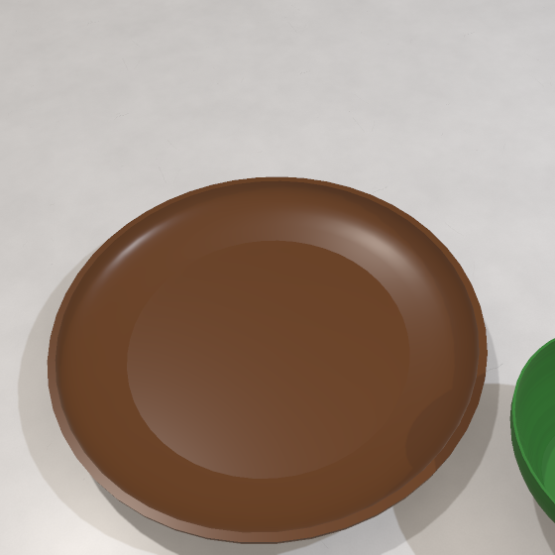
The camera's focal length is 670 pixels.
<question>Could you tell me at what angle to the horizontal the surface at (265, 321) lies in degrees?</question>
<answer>Around 0°.</answer>
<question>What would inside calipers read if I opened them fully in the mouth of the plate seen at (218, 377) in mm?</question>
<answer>Around 251 mm.</answer>
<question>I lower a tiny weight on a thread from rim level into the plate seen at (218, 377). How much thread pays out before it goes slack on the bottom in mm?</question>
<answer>Around 23 mm.</answer>
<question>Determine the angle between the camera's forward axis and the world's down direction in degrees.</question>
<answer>Around 40°.</answer>
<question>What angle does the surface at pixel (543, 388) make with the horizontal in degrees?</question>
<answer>Around 63°.</answer>
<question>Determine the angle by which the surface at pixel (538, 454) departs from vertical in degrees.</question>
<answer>Around 40°.</answer>
